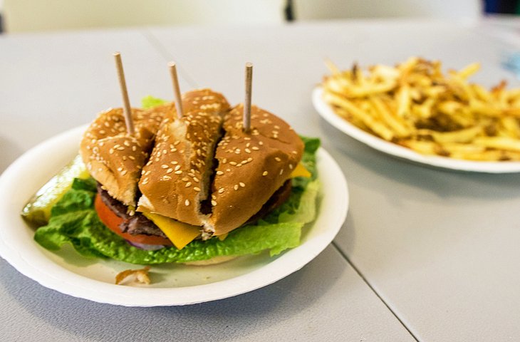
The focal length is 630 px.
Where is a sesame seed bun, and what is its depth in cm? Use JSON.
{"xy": [184, 159], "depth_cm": 38.3}
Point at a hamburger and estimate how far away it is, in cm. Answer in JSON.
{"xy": [186, 185], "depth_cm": 37.1}
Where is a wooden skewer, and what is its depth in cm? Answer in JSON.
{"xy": [124, 95], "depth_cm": 39.4}
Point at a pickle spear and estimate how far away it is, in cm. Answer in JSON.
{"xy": [53, 192], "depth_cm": 42.4}
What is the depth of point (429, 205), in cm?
48.7
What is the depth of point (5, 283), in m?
0.38
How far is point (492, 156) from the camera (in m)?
0.50
